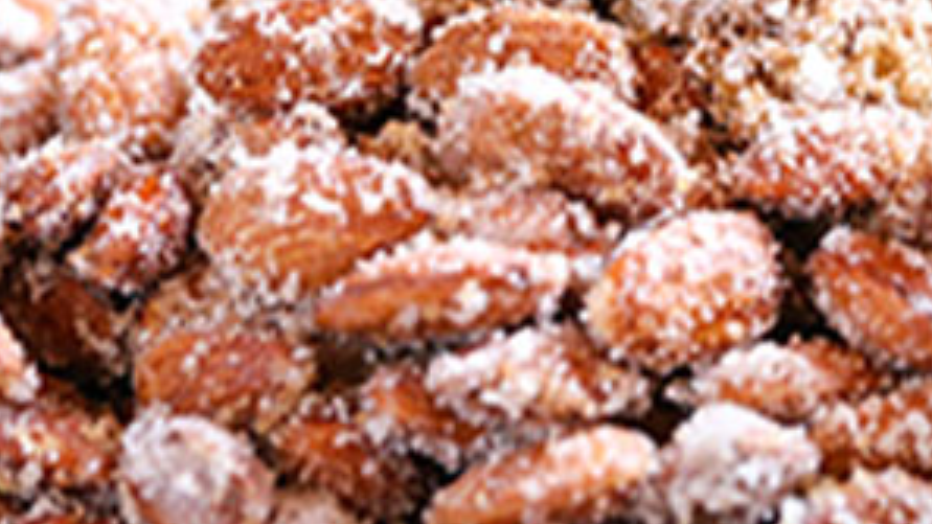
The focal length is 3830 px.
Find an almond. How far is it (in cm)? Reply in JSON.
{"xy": [440, 293], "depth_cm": 31.5}
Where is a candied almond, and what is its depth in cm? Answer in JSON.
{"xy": [889, 177], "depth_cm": 32.7}
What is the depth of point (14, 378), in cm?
32.8
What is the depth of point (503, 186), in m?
0.33
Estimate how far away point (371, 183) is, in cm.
32.8
